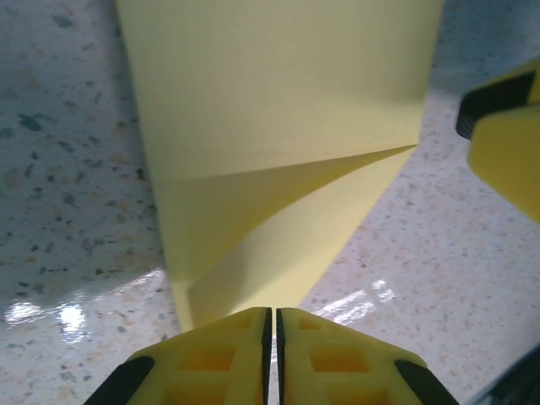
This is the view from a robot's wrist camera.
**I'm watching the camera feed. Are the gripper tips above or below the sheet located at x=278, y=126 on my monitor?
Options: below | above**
below

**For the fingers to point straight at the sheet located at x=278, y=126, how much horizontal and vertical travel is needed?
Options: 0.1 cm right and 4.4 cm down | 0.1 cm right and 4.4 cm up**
0.1 cm right and 4.4 cm up

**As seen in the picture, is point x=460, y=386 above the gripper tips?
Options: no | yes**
no

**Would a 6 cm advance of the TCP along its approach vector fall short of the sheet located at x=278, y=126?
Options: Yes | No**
No

